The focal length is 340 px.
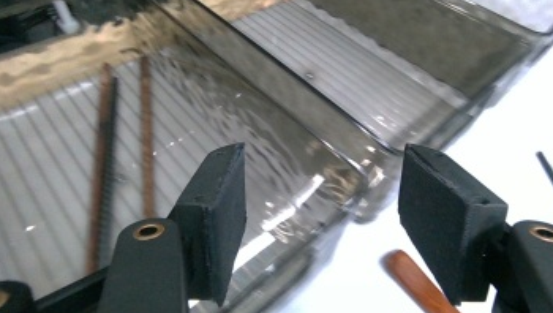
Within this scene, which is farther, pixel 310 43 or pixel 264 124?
pixel 310 43

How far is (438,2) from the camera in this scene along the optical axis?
0.256m

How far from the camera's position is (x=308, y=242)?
5.17 inches

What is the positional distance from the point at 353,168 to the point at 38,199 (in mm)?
196

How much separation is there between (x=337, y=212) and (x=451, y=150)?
0.549 ft

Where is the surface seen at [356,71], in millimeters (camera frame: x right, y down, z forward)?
(74, -78, 310)

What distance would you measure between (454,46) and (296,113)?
0.159m

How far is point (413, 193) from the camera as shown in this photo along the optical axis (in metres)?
0.088

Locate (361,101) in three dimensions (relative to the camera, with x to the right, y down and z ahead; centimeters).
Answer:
(7.2, -4.6, 28.7)

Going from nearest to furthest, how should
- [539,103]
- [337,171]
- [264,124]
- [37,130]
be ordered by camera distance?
[337,171]
[264,124]
[37,130]
[539,103]

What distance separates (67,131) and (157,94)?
6.9 centimetres

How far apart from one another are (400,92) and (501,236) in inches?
9.76

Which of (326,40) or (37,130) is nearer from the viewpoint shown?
(37,130)

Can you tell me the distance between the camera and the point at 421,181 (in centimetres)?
8.5

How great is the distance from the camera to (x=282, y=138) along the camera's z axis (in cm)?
19.0

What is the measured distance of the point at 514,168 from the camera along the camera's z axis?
25.4 centimetres

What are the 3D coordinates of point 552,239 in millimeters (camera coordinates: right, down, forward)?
(50, 15, 60)

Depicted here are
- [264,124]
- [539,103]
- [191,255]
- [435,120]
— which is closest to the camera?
[191,255]

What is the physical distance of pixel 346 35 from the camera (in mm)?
343

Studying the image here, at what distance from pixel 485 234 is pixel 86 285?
0.254 ft

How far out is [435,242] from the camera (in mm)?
79

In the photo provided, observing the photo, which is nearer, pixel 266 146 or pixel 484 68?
pixel 266 146

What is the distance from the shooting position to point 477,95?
18.6cm
